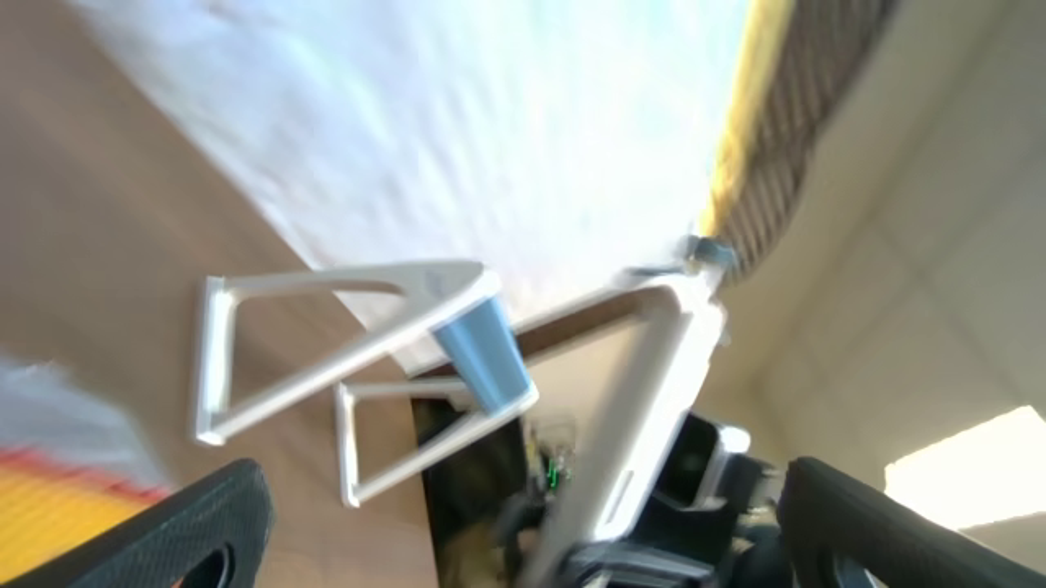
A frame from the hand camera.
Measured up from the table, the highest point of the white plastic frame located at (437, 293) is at 25.7 cm.
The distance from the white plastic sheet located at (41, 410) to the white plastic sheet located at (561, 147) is 62.6 cm.
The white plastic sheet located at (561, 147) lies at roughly 75.0 cm from the camera.
